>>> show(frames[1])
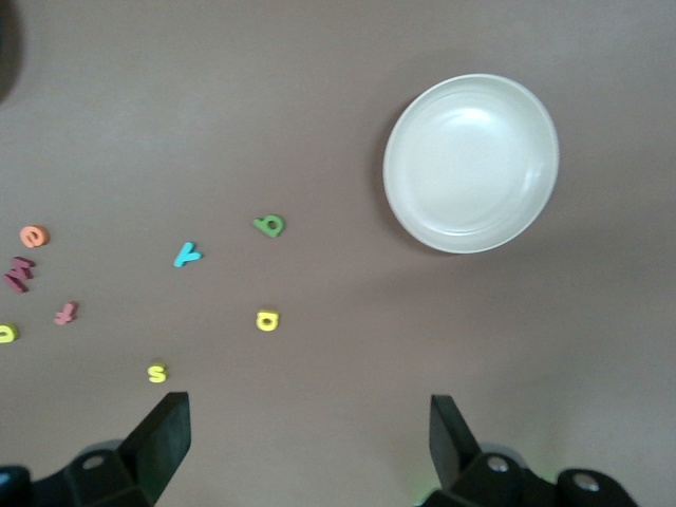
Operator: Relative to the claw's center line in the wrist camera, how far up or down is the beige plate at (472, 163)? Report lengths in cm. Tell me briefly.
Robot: 13.0 cm up relative to the gripper axis.
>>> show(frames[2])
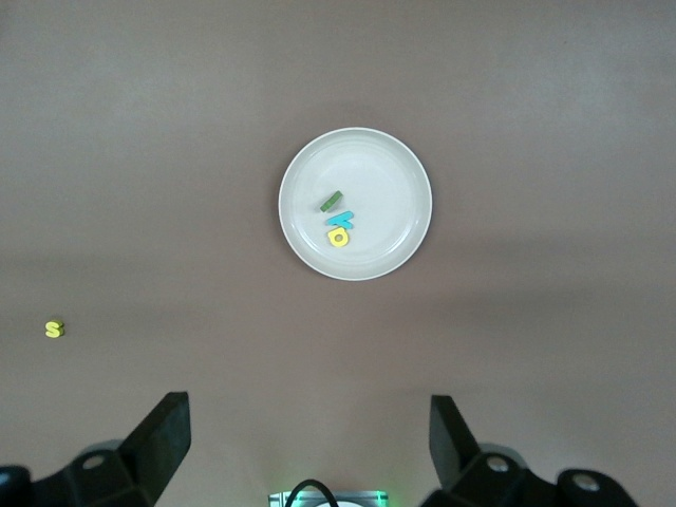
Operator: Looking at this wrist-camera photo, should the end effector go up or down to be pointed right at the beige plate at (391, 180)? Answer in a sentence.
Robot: The gripper should go up.
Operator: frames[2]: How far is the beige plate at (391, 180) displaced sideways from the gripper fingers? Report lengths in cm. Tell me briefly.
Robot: About 8.1 cm to the right.
